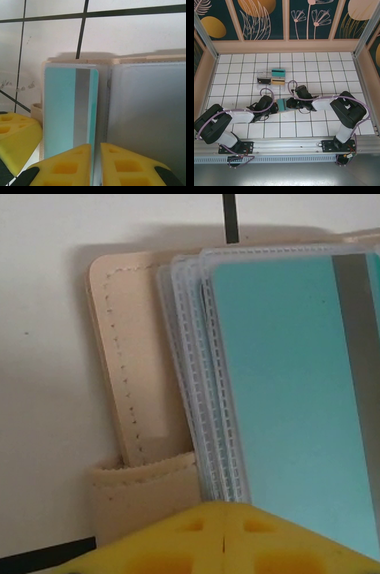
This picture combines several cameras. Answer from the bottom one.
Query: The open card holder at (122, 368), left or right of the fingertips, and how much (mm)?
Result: left: 22 mm
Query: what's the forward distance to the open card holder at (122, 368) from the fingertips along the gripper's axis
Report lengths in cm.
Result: 1.8 cm
